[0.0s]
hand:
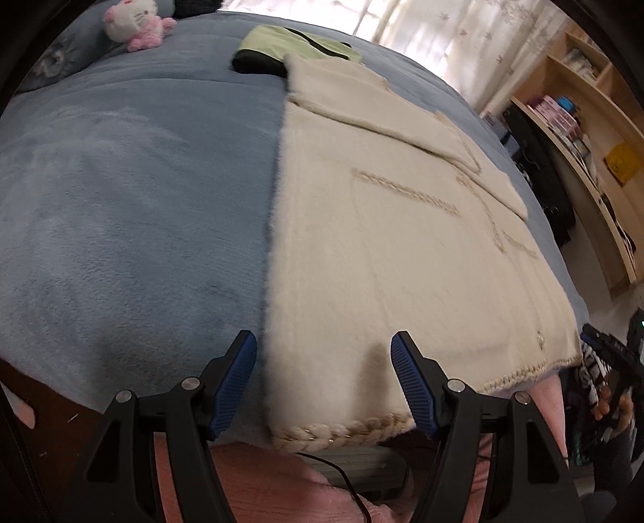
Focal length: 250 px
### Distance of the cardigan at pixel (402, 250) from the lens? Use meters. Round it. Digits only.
0.19

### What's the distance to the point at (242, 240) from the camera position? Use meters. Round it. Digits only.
0.16

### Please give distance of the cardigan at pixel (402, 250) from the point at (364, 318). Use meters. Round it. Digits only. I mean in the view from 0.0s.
0.07

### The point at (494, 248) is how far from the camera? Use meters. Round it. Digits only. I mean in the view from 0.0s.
0.25

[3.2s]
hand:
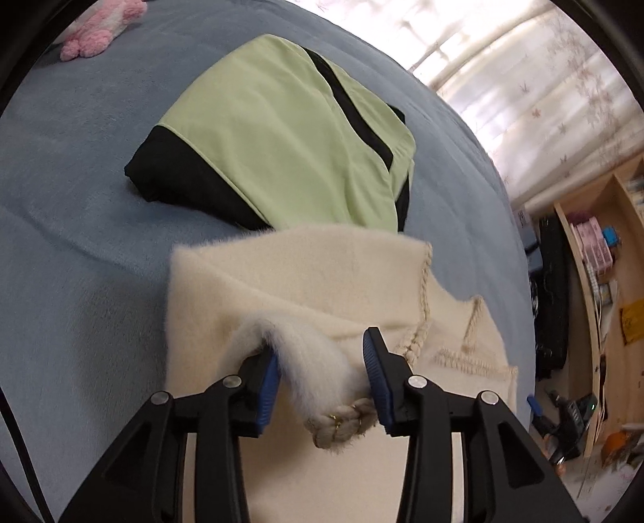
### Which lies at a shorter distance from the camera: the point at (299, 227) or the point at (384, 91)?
point at (299, 227)

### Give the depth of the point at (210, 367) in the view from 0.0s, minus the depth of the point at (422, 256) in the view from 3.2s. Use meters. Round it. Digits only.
-0.18

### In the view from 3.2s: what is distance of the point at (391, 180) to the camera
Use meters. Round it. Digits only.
0.26

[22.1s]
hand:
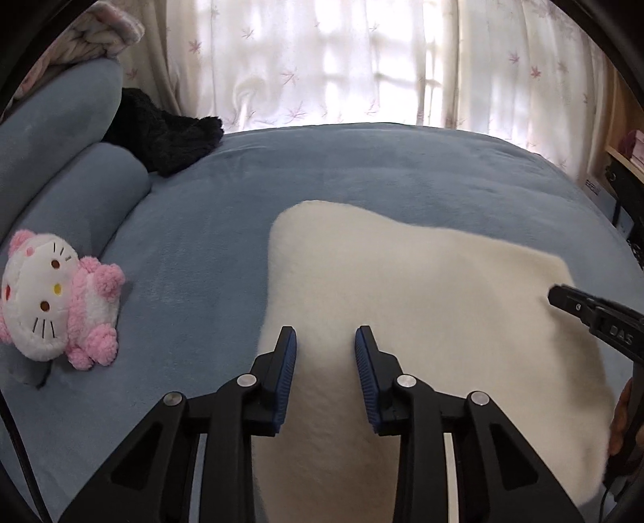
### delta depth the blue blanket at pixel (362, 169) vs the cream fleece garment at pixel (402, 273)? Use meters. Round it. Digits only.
0.31

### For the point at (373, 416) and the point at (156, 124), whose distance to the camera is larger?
point at (156, 124)

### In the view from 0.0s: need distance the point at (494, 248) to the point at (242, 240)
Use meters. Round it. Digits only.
0.28

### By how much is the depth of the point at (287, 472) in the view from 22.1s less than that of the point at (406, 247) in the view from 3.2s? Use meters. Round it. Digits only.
0.15

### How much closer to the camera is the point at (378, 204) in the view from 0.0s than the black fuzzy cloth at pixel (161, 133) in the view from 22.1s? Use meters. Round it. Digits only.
0.35

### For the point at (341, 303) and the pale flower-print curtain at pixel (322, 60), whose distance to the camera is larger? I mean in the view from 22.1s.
pale flower-print curtain at pixel (322, 60)

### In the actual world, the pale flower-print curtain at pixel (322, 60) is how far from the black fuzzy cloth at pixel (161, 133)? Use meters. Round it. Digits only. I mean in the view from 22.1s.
0.58

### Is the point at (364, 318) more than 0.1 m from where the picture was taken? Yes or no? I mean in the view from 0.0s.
yes

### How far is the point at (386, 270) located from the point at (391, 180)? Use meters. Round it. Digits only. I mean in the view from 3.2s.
0.11

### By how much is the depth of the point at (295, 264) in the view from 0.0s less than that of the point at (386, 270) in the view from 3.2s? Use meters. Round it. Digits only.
0.08

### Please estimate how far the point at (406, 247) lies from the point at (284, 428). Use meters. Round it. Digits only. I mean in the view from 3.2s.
0.20

